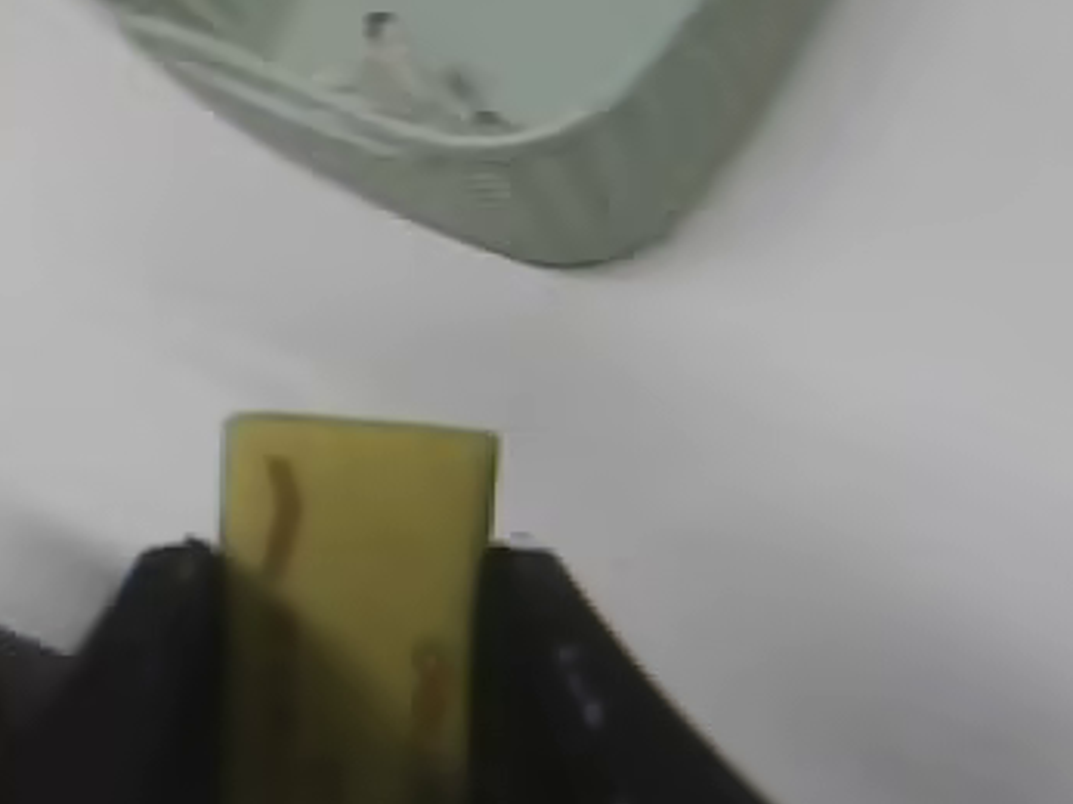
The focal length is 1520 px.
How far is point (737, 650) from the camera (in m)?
0.310
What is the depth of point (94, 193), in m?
0.406
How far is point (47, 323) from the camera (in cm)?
39.4
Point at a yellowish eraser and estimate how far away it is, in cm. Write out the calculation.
Pixel: (357, 524)
Edges: (231, 638), (469, 654)
Apparent size = √((469 - 231)² + (654 - 638)²) = 239 px
Real size ≈ 1.7 cm
Depth = focal length · real size / apparent size = 1520 · 1.7 / 239 = 10.8 cm
